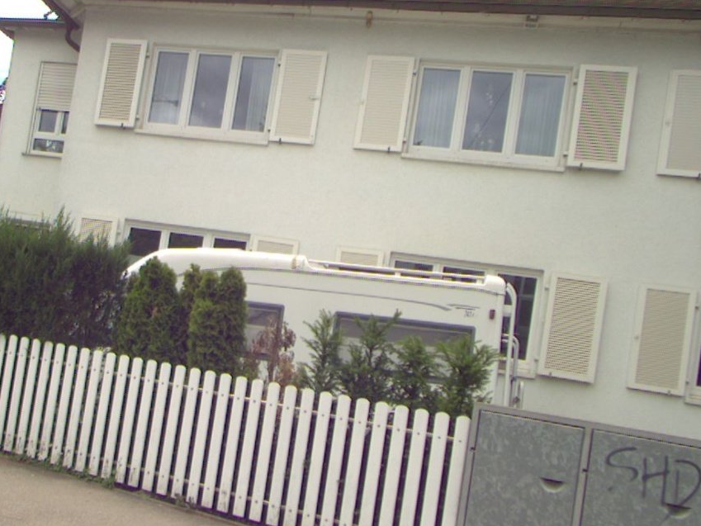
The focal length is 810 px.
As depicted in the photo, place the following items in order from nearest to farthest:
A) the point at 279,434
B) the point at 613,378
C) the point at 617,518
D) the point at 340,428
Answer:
the point at 617,518, the point at 340,428, the point at 279,434, the point at 613,378

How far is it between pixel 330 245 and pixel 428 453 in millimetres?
7315

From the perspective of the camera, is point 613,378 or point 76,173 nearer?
point 613,378

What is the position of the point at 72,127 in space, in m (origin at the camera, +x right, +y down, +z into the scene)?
(-4.76, -2.26, 13.50)

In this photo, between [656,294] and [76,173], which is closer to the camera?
[656,294]

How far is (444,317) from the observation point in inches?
355

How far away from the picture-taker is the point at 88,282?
705 cm

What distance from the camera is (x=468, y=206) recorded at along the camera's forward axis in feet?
41.4

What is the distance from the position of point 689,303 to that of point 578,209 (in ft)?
6.19

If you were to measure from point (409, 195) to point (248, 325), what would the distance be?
6.49 metres

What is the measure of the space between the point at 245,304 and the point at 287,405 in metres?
0.95

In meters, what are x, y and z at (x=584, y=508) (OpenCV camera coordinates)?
(1.39, 1.43, 5.20)

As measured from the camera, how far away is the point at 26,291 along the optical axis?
276 inches

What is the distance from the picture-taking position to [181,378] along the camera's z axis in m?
6.37

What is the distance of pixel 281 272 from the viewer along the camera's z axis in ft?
30.7

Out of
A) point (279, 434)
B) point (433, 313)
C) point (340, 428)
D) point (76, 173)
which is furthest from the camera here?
point (76, 173)

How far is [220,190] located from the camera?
13.1 metres

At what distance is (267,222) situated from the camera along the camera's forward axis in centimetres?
1292

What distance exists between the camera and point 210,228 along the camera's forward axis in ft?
42.7

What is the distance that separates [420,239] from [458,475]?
729 centimetres

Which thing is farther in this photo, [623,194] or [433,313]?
[623,194]

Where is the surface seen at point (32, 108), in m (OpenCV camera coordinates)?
(-5.98, -2.84, 14.79)

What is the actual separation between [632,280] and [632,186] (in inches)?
50.1
